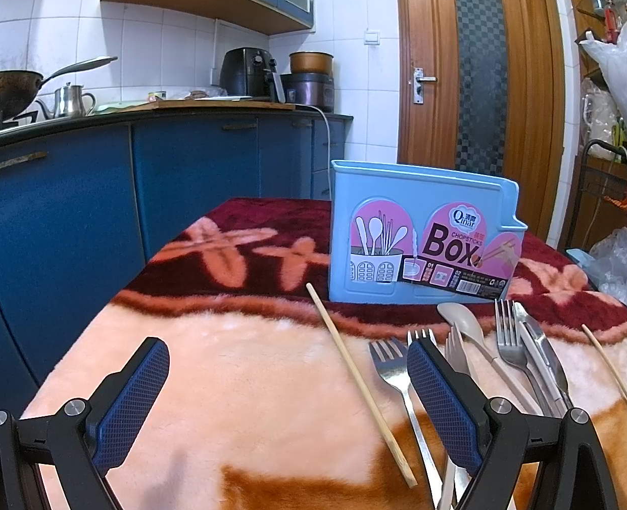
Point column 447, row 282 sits 0.258 m from the camera.
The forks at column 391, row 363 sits 0.181 m from the camera.
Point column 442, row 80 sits 1.211 m from the camera.
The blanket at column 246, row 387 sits 0.171 m from the camera.
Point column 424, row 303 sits 0.266 m from the camera.
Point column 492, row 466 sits 0.049 m from the camera.
